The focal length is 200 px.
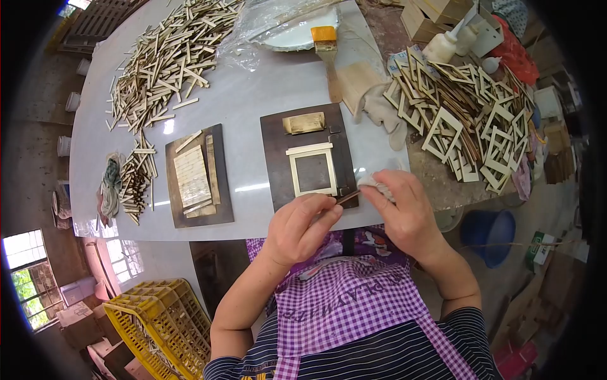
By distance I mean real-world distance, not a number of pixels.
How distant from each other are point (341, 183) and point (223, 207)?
22.2cm

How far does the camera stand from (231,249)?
1052 millimetres

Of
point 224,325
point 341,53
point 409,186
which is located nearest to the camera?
point 409,186

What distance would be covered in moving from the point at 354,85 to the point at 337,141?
0.120 metres

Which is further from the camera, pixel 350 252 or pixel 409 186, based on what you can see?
pixel 350 252

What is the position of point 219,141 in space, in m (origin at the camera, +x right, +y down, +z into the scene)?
(-0.154, -0.103, 0.348)

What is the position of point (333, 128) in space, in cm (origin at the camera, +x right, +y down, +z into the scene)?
(6.0, -11.3, 31.5)

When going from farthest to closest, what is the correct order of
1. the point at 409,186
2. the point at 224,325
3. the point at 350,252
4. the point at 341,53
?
the point at 350,252 > the point at 341,53 > the point at 224,325 > the point at 409,186

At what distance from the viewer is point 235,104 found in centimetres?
34.6

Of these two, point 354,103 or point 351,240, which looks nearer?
point 354,103

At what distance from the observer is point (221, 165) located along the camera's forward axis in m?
0.351

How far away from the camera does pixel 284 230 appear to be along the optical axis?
0.226 metres

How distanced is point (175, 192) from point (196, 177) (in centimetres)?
7.3

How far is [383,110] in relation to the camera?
0.291 m

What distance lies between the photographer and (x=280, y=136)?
1.076ft

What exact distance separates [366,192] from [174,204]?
0.387 m

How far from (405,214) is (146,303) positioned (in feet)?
2.538

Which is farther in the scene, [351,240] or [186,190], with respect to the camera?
[351,240]

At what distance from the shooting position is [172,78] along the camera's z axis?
1.090 feet

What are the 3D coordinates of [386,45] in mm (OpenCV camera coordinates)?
(204, -343, 314)

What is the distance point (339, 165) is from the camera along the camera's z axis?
1.048ft

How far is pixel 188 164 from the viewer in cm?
35.5

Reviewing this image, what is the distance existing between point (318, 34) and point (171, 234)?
51.4 cm
